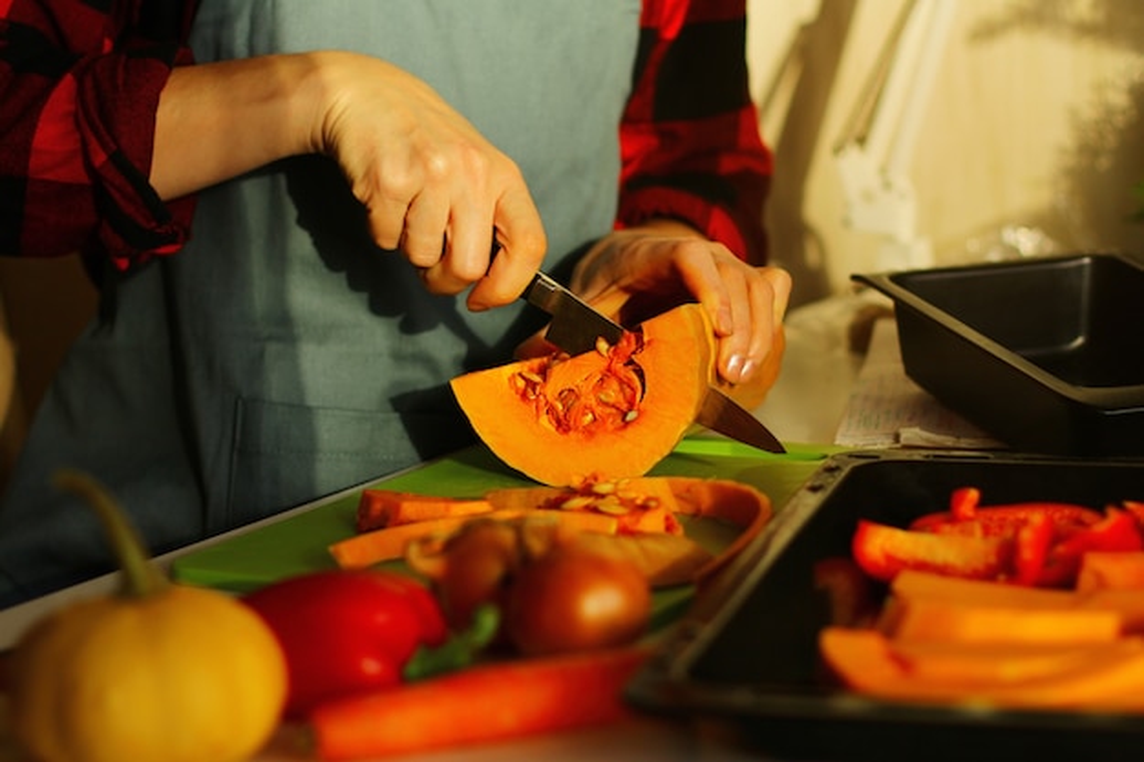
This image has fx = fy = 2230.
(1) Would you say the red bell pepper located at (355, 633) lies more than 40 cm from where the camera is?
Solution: Yes.
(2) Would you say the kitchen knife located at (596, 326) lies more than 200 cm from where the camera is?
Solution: No.
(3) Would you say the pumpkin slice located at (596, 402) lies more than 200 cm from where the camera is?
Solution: No.
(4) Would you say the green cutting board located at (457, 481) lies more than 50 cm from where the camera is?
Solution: Yes.
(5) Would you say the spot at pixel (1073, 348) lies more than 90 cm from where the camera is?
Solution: Yes.
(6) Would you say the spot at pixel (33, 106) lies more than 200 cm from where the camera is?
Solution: No.
